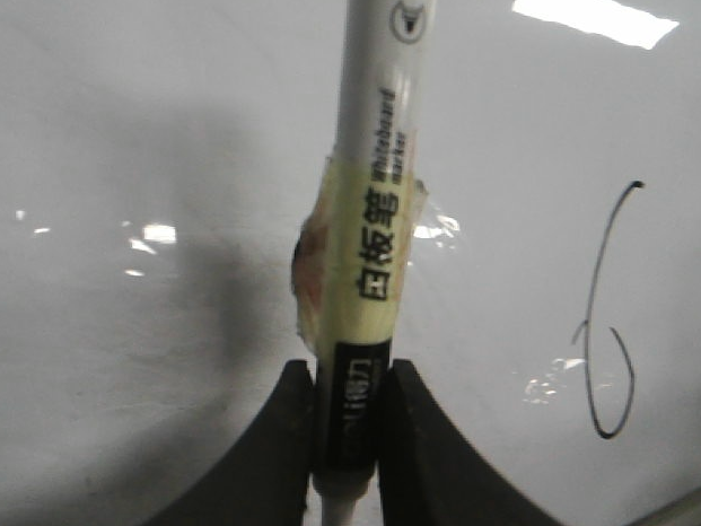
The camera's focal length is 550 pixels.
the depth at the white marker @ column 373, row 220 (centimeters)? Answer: 9.0 centimeters.
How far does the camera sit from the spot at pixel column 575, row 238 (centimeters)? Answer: 21.2 centimeters.
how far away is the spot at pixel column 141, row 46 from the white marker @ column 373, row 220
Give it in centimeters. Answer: 8.3 centimeters.
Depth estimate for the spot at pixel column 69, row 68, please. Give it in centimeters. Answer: 12.6 centimeters.
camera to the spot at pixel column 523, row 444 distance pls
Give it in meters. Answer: 0.211 meters.
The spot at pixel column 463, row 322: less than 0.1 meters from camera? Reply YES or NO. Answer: NO.
